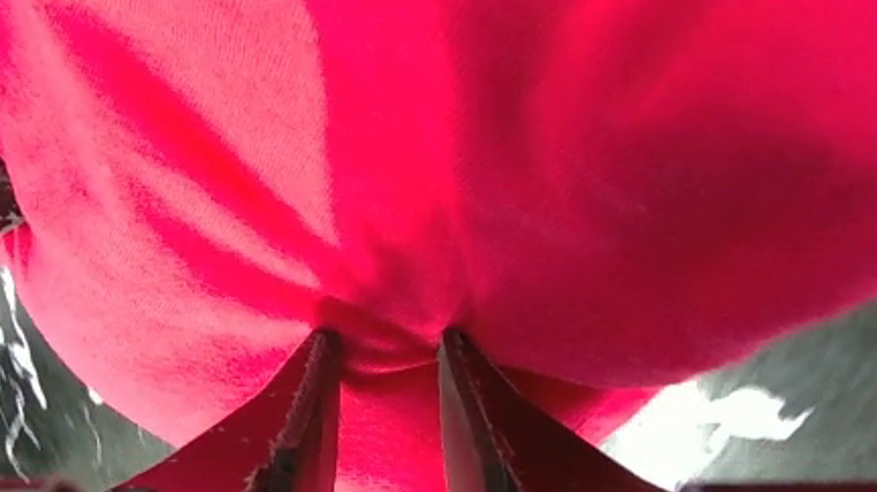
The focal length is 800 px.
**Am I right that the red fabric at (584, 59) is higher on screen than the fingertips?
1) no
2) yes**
2

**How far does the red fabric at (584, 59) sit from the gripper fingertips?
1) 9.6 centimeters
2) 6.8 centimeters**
2

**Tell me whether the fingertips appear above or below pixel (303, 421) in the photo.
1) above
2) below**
1

